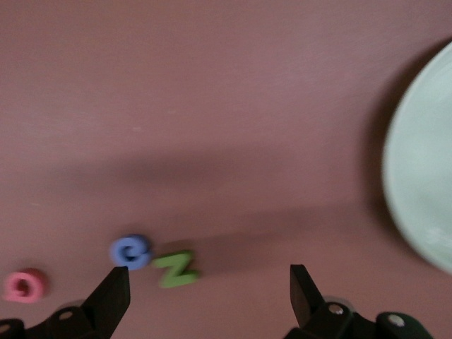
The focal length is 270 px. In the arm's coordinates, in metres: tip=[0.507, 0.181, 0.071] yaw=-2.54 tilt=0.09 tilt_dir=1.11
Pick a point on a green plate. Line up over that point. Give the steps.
Green plate: pixel (421, 191)
Going straight down, the gripper lands at: (221, 224)
Error right in the picture ≈ 0.165 m
Error up in the picture ≈ 0.031 m
Picture right, in the arm's axes = (cos(yaw), sin(yaw)) = (cos(-2.54), sin(-2.54)) = (-0.824, -0.566)
Picture up, in the arm's axes = (-sin(yaw), cos(yaw)) = (0.566, -0.824)
Move = error right · picture right + error up · picture up = 0.165 · (-0.824, -0.566) + 0.031 · (0.566, -0.824) = (-0.118, -0.119) m
New position = tip + move = (0.507, 0.181) + (-0.118, -0.119) = (0.389, 0.062) m
Length of the move = √((-0.118)² + (-0.119)²) = 0.168 m
Lined up already (within 0.02 m)? 0.168 ≥ 0.02, so no
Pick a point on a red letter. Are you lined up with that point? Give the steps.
Red letter: pixel (25, 285)
Going straight down, the gripper lands at: (221, 224)
Error right in the picture ≈ -0.190 m
Error up in the picture ≈ -0.063 m
Picture right, in the arm's axes = (cos(yaw), sin(yaw)) = (cos(-2.54), sin(-2.54)) = (-0.824, -0.566)
Picture up, in the arm's axes = (-sin(yaw), cos(yaw)) = (0.566, -0.824)
Move = error right · picture right + error up · picture up = -0.190 · (-0.824, -0.566) + (-0.063) · (0.566, -0.824) = (0.121, 0.159) m
New position = tip + move = (0.507, 0.181) + (0.121, 0.159) = (0.628, 0.340) m
Length of the move = √(0.121² + 0.159²) = 0.200 m
Lined up (within 0.02 m)? 0.200 ≥ 0.02, so no
